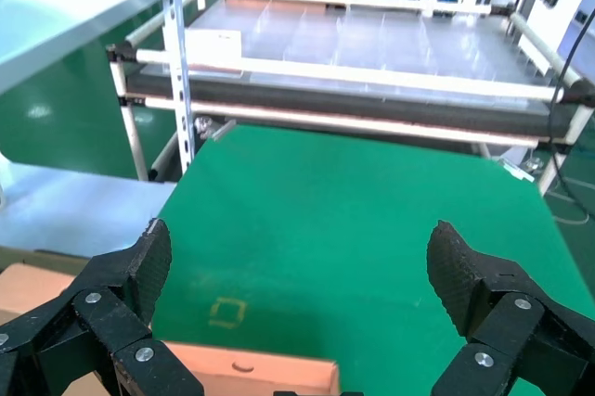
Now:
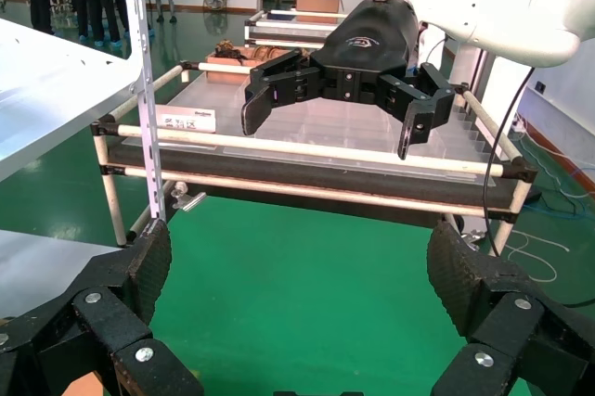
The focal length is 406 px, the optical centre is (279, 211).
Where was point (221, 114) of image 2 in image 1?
[245, 39]
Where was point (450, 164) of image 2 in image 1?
[501, 89]
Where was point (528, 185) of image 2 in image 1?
[590, 111]
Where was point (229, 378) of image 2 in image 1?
[280, 309]
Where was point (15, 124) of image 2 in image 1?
[32, 21]
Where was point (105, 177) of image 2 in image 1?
[124, 109]
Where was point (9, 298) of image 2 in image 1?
[36, 231]
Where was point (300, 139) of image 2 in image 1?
[333, 64]
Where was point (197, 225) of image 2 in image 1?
[227, 157]
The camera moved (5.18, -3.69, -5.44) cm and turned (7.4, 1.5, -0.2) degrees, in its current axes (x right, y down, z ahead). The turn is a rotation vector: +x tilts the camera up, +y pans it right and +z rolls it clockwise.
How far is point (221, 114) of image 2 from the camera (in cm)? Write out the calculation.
In image 1: (245, 39)
Lens distortion: small
With the camera's turn undone = (245, 39) rotated by (-7.4, -1.5, 0.2) degrees = (236, 97)
Shift in y = 97 - 114 = -17 px
Pixels from centre = 97 - 211 = -114 px
Depth = (focal length · move down - pixels from centre · move ahead) / shift = (406 · (-3.69) - (-114) · (-5.44)) / (-17) = (-1498.14 - 620.16) / (-17) = -2118.3 / (-17) = 124.6 cm
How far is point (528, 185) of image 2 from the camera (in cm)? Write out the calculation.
In image 1: (590, 111)
Lens distortion: small
With the camera's turn undone = (590, 111) rotated by (-7.4, -1.5, 0.2) degrees = (567, 168)
Shift in x = 567 - 528 = 39 px
Pixels from centre = 567 - 279 = 288 px
Depth = (focal length · move right - pixels from centre · move ahead) / shift = (406 · 5.18 - 288 · (-5.44)) / 39 = (2103.08 - (-1566.72)) / 39 = 3669.8 / 39 = 94.1 cm
